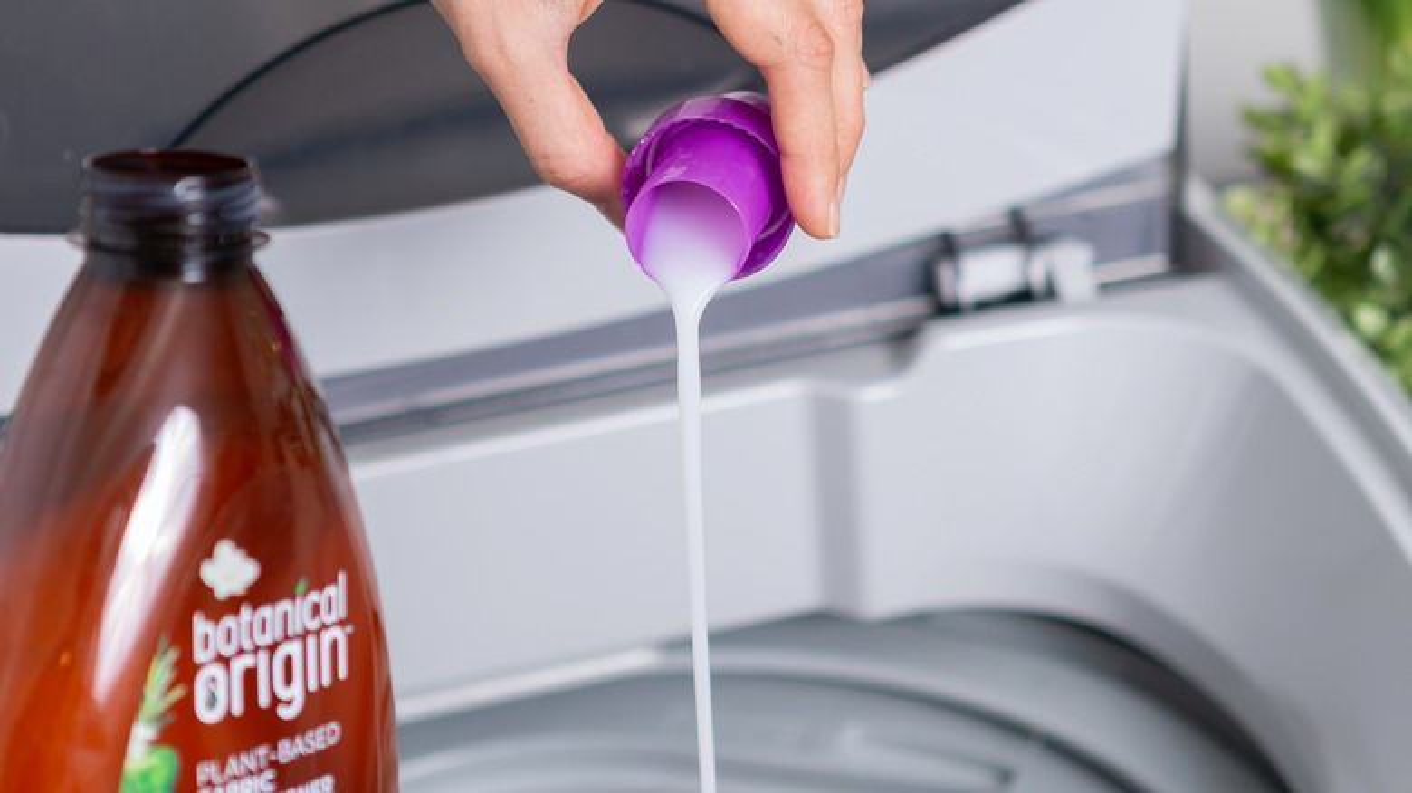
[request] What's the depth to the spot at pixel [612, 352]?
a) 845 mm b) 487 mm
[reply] a)
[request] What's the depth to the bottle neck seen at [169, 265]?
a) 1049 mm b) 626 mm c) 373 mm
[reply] b)
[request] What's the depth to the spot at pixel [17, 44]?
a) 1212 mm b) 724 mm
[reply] b)
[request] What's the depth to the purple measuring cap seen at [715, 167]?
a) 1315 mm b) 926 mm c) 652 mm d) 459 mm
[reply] c)
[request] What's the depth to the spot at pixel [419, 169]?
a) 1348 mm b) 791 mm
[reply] b)
